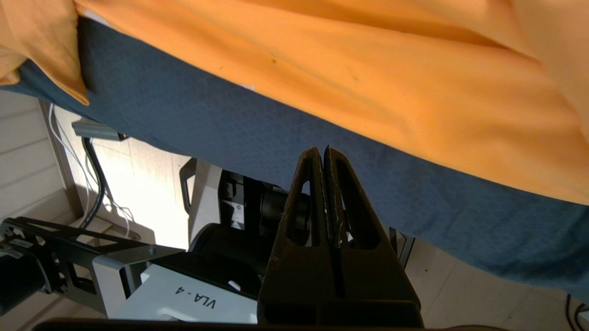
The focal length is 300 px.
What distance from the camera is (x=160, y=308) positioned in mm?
374

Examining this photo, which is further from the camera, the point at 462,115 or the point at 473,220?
the point at 473,220

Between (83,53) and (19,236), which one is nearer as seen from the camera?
(83,53)

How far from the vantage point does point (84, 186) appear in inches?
53.24

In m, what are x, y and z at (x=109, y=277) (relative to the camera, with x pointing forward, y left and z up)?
(0.438, 0.281, -0.167)

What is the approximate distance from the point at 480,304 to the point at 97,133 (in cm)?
137.8

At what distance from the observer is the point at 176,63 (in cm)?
21.7

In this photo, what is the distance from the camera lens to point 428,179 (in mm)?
197

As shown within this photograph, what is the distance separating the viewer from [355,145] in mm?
199

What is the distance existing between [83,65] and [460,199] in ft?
1.007

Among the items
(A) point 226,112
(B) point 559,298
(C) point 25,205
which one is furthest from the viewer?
(C) point 25,205

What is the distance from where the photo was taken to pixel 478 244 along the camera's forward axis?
22.1cm

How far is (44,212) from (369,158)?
64.68 inches

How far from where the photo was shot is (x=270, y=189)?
705mm

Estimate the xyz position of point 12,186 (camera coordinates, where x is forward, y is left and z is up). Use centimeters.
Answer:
(116.6, 114.0, -8.4)

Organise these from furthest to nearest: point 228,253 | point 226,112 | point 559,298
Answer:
point 559,298, point 228,253, point 226,112

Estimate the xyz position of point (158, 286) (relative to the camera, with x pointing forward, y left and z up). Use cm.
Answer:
(40.2, 19.1, -16.5)

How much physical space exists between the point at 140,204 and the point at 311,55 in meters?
1.323

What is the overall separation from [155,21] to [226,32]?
0.151 feet

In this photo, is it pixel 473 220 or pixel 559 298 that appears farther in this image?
pixel 559 298

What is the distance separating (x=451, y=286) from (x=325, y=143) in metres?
0.915

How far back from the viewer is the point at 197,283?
1.335 ft

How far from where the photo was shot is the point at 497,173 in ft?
0.517
